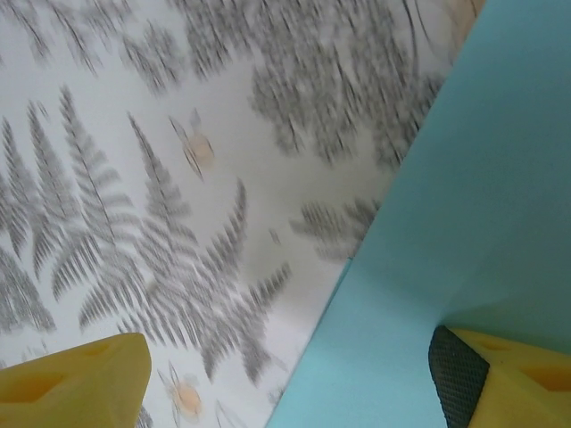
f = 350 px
1. Euclidean distance, fingertips → the paper located at (464, 223)? Roughly is fine. Reply in plain English.
The distance separating the paper located at (464, 223) from the fingertips is 0.05 m.
